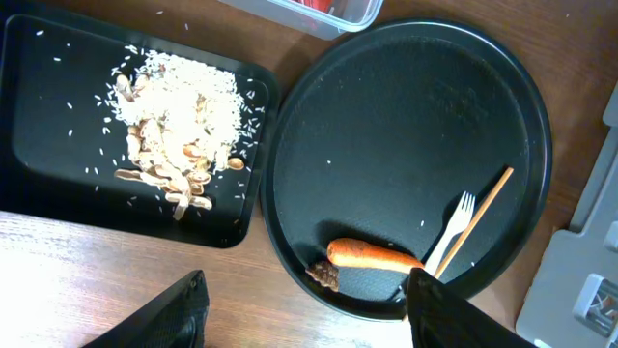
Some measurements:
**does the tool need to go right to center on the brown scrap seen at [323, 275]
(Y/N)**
Y

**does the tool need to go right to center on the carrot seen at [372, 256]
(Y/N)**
Y

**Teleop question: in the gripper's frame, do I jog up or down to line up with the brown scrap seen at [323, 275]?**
down

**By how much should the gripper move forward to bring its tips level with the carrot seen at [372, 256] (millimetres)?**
220

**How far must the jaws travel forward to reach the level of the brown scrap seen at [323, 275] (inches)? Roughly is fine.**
8

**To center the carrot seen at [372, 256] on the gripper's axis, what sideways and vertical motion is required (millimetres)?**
right by 74, down by 178

